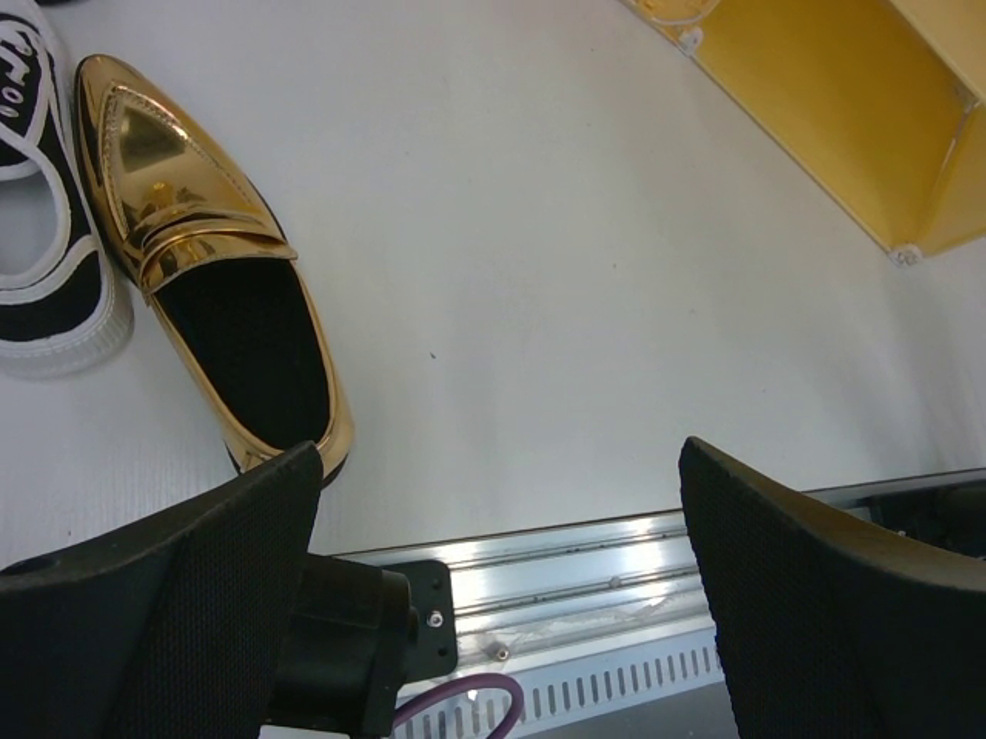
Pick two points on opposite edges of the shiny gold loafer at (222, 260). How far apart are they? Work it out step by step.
True span: about 8.2 cm
Edges: (150, 304), (279, 227)
Span in the image = sqrt((279 - 150)^2 + (304 - 227)^2) = 150 px
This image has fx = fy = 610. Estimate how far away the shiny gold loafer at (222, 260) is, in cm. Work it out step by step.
Distance = focal length * true span / span in the image = 610 * 8.2 / 150 = 33.3 cm
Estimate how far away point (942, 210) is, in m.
0.679
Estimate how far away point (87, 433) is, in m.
0.346
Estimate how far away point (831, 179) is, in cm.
65.2
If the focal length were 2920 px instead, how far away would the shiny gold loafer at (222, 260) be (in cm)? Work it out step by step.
Distance = focal length * true span / span in the image = 2920 * 8.2 / 150 = 159.6 cm
